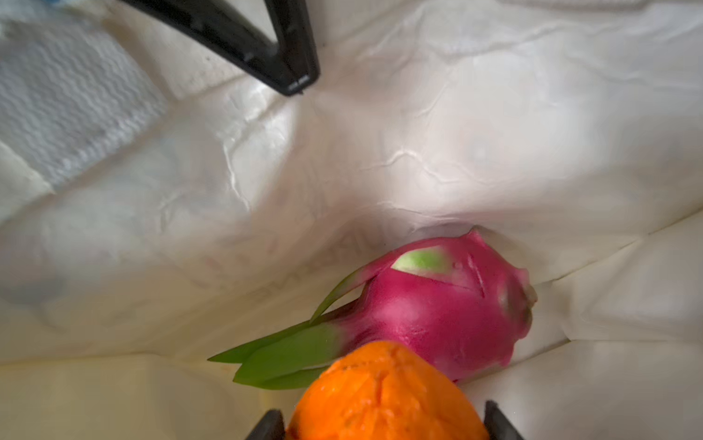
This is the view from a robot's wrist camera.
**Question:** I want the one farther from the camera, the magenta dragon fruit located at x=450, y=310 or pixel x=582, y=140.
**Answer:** the magenta dragon fruit located at x=450, y=310

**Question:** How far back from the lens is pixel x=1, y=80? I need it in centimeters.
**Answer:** about 8.6 centimeters

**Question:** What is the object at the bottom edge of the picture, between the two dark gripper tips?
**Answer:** A round orange fruit.

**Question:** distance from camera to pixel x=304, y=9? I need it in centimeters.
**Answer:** about 8.7 centimeters

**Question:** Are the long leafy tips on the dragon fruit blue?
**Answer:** No, they're green.

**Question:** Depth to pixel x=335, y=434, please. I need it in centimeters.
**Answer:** about 7.6 centimeters

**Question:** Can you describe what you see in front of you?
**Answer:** I'm looking into a whitish bag with creased, shiny sides. A pink dragon fruit with green leafy tips lies inside, and a round orange fruit is in front of it between my dark gripper tips. A black plastic-looking piece and some white woven strap are visible toward the upper left.

